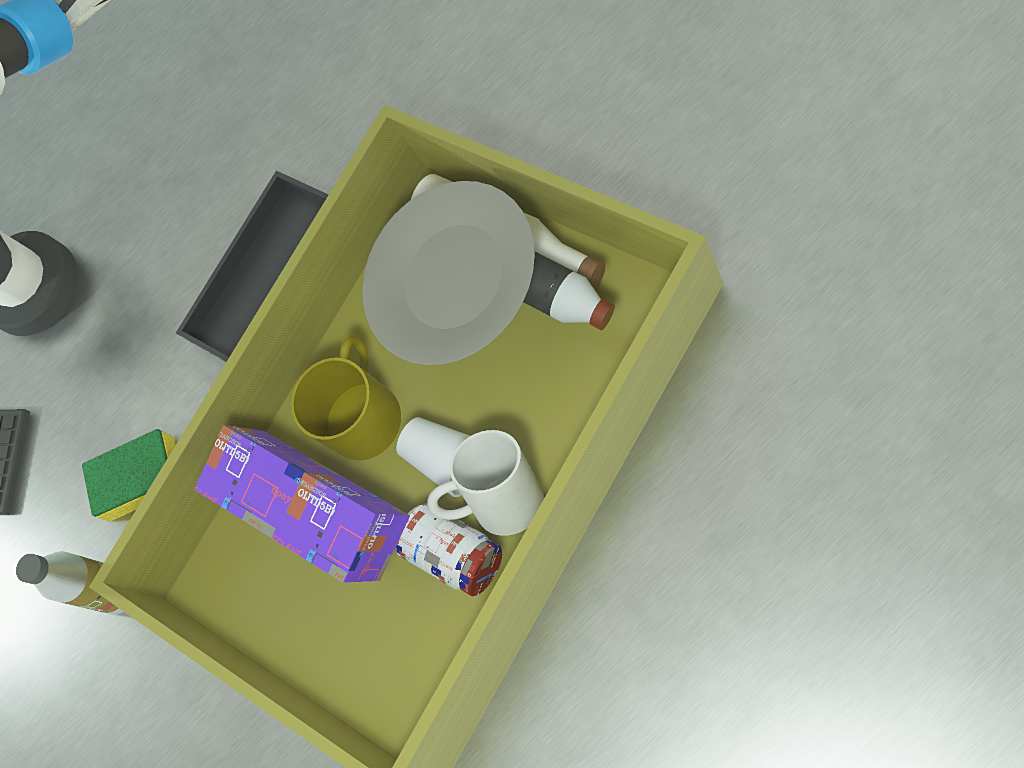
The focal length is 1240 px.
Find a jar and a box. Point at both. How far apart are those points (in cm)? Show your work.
Jar: pixel (449, 551), depth ≈ 123.6 cm
Box: pixel (302, 504), depth ≈ 122.5 cm
Difference in the image plane ≈ 15.2 cm
Depth difference = 123.6 - 122.5 = 1.1 cm
Straight-line distance = √(difference in the image plane² + depth difference²) = √(15.2² + 1.1²) = 15.2 cm
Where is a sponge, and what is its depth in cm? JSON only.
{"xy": [125, 474], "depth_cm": 141.9}
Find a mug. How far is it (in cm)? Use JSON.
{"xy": [486, 471], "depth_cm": 128.1}
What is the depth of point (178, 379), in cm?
147.7
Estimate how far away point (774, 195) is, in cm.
131.9
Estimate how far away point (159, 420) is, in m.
1.468
